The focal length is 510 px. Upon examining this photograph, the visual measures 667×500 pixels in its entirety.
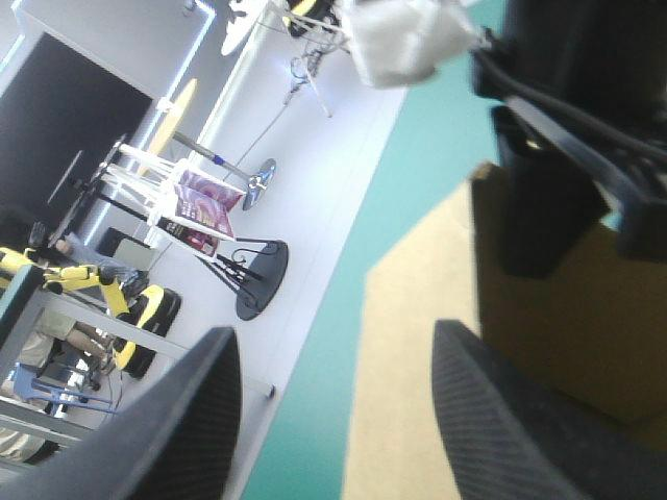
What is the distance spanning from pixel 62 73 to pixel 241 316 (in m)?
2.211

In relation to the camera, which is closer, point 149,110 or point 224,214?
point 224,214

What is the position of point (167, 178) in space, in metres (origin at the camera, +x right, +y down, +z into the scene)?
(-0.783, -0.221, 2.499)

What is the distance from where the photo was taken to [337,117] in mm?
2956

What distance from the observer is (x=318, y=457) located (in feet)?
1.779

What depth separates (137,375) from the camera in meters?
3.627

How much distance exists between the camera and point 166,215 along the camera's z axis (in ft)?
7.643

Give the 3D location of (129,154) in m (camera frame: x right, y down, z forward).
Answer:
(-0.947, -0.331, 2.460)

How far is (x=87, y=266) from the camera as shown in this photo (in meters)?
3.522

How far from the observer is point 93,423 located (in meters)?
3.733

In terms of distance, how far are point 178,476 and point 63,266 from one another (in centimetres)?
393.3

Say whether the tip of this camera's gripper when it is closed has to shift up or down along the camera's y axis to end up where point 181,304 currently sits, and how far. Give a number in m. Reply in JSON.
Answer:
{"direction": "down", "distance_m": 0.532}

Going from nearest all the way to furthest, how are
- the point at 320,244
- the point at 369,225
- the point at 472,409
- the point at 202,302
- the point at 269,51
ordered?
1. the point at 472,409
2. the point at 369,225
3. the point at 320,244
4. the point at 202,302
5. the point at 269,51

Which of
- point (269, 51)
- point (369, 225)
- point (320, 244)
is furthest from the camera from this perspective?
point (269, 51)

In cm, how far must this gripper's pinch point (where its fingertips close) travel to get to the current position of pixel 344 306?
52.0

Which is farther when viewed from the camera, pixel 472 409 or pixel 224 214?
pixel 224 214

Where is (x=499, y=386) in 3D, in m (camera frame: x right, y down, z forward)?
(0.028, 0.027, 0.085)

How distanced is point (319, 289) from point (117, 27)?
2.920 metres

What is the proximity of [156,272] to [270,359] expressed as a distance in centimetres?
255.8

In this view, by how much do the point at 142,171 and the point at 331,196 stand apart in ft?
3.134

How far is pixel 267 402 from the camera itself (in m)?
2.107

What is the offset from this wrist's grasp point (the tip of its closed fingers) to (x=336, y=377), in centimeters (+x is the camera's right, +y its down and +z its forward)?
(0.6, 14.2, 46.2)

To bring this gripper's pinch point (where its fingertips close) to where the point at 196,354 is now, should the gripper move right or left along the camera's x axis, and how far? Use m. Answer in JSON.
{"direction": "left", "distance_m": 0.027}

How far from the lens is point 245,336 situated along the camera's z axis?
8.400ft

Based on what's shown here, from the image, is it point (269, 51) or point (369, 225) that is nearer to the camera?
point (369, 225)

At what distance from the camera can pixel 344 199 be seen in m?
2.432

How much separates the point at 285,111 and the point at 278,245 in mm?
1411
